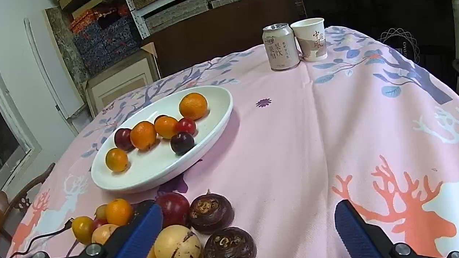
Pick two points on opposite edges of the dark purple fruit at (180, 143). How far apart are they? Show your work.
Physical size ≈ 3.2 cm
Opposite edges: (173, 150), (191, 135)
Size in pixels = √((191 − 173)² + (150 − 135)²) = 23 px
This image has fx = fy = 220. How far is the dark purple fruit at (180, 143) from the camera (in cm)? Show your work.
Depth = focal length × physical size / size in pixels = 220 × 3.2 / 23 = 30.6 cm
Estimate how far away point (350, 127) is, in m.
0.23
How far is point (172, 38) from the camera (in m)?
1.12
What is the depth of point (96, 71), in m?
1.32
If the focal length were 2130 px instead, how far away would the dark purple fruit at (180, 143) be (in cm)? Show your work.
Depth = focal length × physical size / size in pixels = 2130 × 3.2 / 23 = 296.3 cm
